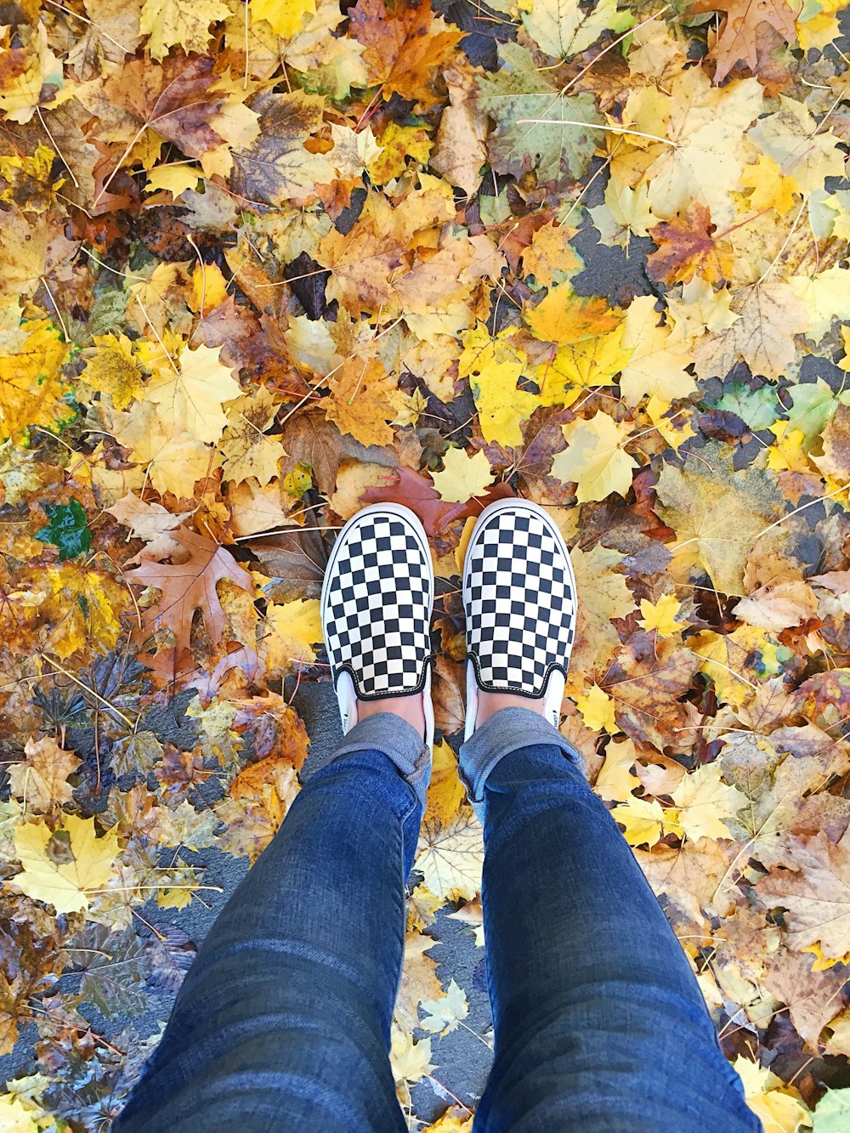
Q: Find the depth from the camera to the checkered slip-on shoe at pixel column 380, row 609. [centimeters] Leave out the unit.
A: 85.9
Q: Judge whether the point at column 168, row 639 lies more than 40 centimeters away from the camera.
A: Yes
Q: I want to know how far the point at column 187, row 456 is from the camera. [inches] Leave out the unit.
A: 32.5
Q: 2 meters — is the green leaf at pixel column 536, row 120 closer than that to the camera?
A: Yes
